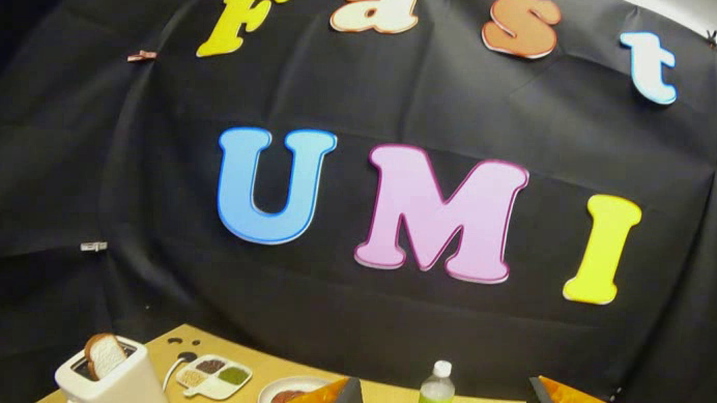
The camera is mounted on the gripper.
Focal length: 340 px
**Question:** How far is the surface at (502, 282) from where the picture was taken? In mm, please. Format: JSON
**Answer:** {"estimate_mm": 686}

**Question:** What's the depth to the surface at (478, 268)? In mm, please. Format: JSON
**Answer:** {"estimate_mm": 698}

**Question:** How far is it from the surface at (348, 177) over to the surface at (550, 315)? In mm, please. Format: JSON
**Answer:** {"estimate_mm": 601}

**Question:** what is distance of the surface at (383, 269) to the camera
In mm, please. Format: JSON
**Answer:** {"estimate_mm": 749}

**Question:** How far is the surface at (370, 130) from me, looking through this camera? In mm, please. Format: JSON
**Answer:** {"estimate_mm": 762}

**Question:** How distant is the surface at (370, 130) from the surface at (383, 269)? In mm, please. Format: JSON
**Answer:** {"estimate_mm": 363}

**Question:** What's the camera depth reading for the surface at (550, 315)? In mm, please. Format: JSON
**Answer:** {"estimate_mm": 657}

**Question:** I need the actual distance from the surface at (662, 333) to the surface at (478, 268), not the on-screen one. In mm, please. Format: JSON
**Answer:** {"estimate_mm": 592}

